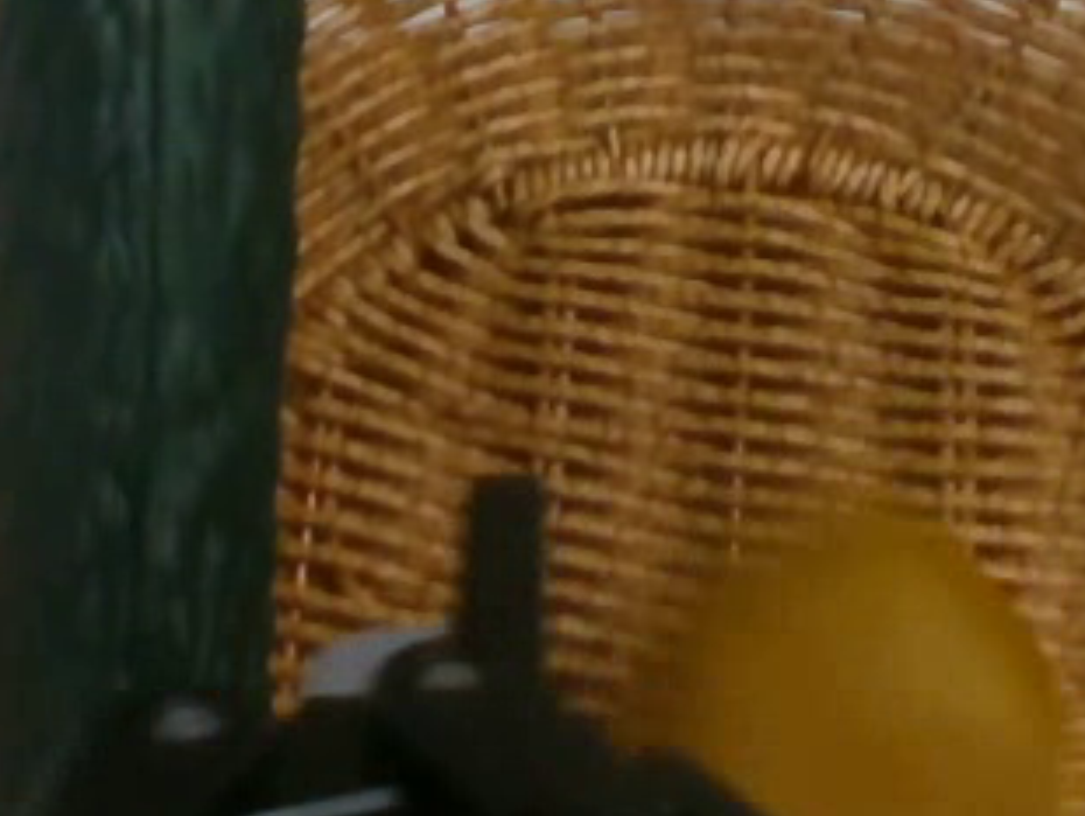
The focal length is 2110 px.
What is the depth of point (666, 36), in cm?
32.5
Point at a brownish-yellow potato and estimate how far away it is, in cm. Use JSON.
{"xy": [862, 684], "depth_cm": 29.1}
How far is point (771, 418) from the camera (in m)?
0.314
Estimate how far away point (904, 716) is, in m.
0.288
